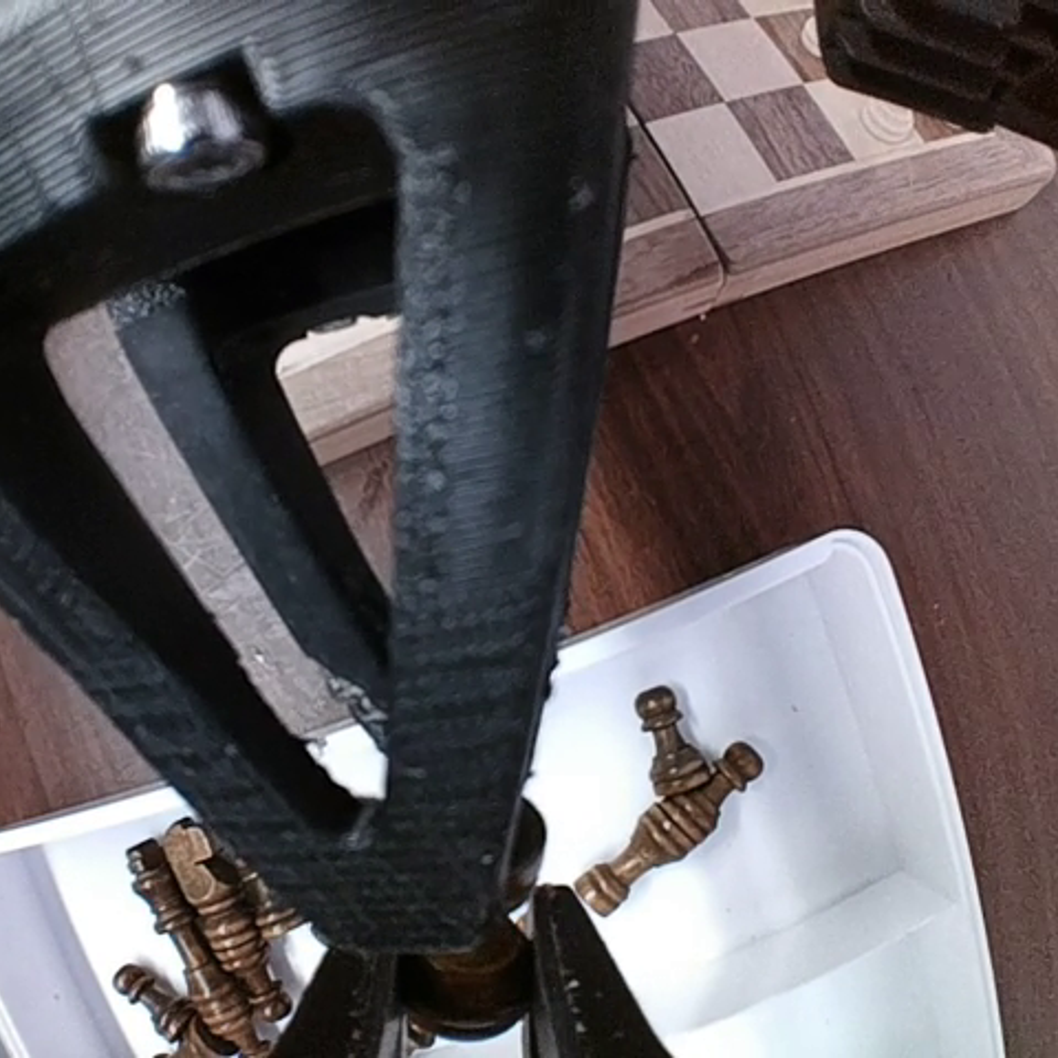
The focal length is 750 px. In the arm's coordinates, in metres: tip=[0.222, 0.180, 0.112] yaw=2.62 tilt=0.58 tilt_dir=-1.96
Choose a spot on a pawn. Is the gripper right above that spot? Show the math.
Pawn: pixel (673, 827)
Spot straight below the gripper: (464, 924)
Error right in the image ~ 0.045 m
Error up in the image ~ -0.010 m (as if seen from straight overhead; perspective puts the point's pixel above the landing spot)
Image right, in the arm's axes = (cos(yaw), sin(yaw)) = (cos(2.62), sin(2.62)) = (-0.867, 0.498)
Image up, in the arm's axes = (-sin(yaw), cos(yaw)) = (-0.498, -0.867)
Move = error right * image right + error up * image up = 0.045 * (-0.867, 0.498) + (-0.010) * (-0.498, -0.867) = (-0.034, 0.031) m
Target = tip + move = (0.222, 0.180) + (-0.034, 0.031) = (0.188, 0.211) m
Length of the move = sqrt((-0.034)**2 + 0.031**2) = 0.046 m
Lined up (within 0.02 m)? 0.046 >= 0.02, so no
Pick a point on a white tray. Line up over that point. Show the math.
White tray: pixel (821, 931)
Spot straight below the gripper: (464, 924)
Error right in the image ~ 0.090 m
Error up in the image ~ -0.045 m
Image right, in the arm's axes = (cos(yaw), sin(yaw)) = (cos(2.62), sin(2.62)) = (-0.867, 0.498)
Image up, in the arm's axes = (-sin(yaw), cos(yaw)) = (-0.498, -0.867)
Move = error right * image right + error up * image up = 0.090 * (-0.867, 0.498) + (-0.045) * (-0.498, -0.867) = (-0.056, 0.084) m
Target = tip + move = (0.222, 0.180) + (-0.056, 0.084) = (0.166, 0.264) m
Length of the move = sqrt((-0.056)**2 + 0.084**2) = 0.101 m
Lined up to begin with (within 0.02 m)? 0.101 >= 0.02, so no
